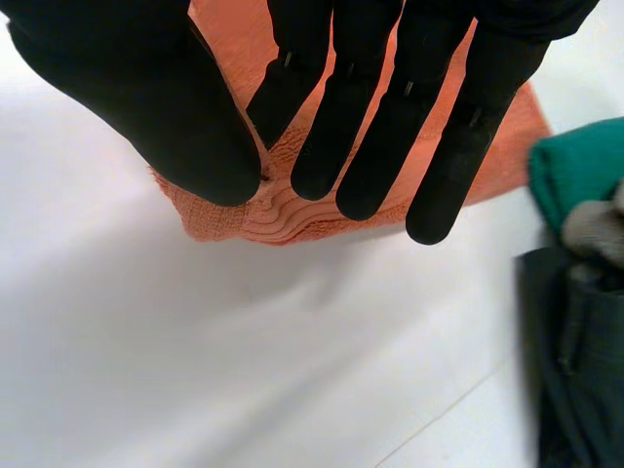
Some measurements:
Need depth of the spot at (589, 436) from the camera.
About 25.3 cm.
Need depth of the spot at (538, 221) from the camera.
About 31.1 cm.
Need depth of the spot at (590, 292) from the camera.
About 25.3 cm.
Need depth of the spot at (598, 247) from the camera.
About 26.7 cm.
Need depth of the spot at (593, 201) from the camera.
About 29.5 cm.
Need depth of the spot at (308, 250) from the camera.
About 23.9 cm.
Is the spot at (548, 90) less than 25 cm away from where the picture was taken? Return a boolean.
False
